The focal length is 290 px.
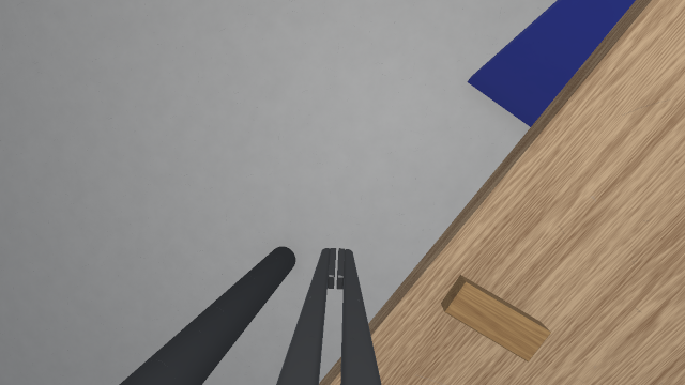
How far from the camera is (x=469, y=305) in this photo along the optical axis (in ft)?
0.718

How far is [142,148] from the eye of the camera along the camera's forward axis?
100.1cm

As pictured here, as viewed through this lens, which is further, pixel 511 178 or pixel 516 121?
pixel 516 121

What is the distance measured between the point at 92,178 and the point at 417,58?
1181mm

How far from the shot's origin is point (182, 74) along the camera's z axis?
3.129 feet

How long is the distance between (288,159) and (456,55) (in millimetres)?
595

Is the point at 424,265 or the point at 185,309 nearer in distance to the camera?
the point at 424,265

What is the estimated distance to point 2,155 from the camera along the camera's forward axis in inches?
42.18

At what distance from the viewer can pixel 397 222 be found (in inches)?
36.40

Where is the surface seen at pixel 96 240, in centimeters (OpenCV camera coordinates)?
(-89.9, 17.4, 106.4)

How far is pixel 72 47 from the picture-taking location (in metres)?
0.990

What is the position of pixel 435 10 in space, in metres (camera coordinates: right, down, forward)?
(0.268, -0.528, 0.841)

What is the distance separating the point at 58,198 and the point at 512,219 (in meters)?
1.440

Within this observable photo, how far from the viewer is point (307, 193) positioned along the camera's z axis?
94.9 cm

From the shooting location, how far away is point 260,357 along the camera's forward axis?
3.407 feet

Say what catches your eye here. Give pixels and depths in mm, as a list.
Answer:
- block [495,318]: 218 mm

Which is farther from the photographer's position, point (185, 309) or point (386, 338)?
point (185, 309)

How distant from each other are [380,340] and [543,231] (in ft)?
0.515
